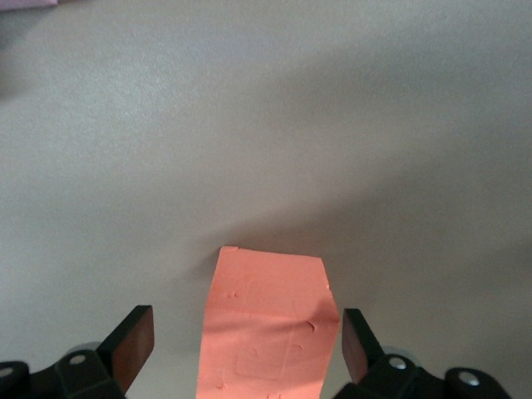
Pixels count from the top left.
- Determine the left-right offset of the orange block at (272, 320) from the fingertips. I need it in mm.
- Right 12 mm
